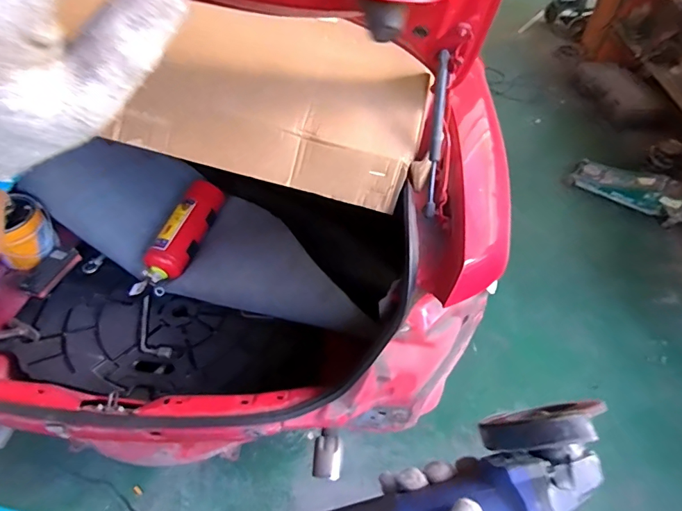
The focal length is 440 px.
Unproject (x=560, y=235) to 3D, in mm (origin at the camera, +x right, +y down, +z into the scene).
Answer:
(1145, -103, 2318)

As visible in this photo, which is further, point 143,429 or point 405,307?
point 143,429

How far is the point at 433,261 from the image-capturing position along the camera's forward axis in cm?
78.1

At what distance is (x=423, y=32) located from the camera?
28.61 inches

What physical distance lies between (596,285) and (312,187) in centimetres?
181.3

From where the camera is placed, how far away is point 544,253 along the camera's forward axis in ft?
7.339

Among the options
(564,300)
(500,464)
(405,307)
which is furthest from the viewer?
(564,300)

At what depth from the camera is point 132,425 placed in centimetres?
85.4

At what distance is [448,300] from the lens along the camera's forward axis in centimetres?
70.6

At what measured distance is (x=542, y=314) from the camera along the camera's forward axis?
6.430ft

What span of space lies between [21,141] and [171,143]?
64.9 centimetres

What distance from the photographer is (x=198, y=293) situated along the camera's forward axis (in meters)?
1.194

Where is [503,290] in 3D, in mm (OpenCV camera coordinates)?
(743, 161, 2032)

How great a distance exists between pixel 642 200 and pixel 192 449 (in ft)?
8.109

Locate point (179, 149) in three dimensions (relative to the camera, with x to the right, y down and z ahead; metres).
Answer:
(-0.297, -0.195, 0.816)

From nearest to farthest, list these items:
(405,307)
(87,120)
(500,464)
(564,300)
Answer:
1. (87,120)
2. (500,464)
3. (405,307)
4. (564,300)

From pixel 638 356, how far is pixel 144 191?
1.946 m

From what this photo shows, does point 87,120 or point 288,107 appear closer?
point 87,120

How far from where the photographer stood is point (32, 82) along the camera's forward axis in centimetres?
17.7

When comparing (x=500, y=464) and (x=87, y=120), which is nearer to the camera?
(x=87, y=120)

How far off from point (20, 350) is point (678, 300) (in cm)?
252.0

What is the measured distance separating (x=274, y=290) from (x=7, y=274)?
0.845 m

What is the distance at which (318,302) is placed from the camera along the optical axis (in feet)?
3.617
